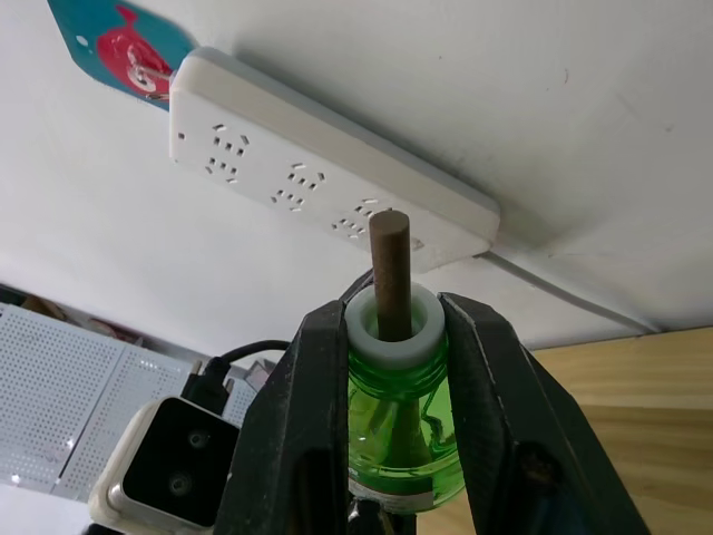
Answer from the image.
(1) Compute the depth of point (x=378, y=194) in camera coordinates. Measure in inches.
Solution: 8.6 in
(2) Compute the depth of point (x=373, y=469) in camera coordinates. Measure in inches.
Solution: 3.9 in
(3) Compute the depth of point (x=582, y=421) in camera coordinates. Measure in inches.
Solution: 2.5 in
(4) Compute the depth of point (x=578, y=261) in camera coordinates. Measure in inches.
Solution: 10.7 in
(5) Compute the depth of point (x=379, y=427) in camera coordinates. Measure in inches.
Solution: 3.7 in
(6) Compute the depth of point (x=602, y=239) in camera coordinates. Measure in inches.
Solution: 9.7 in
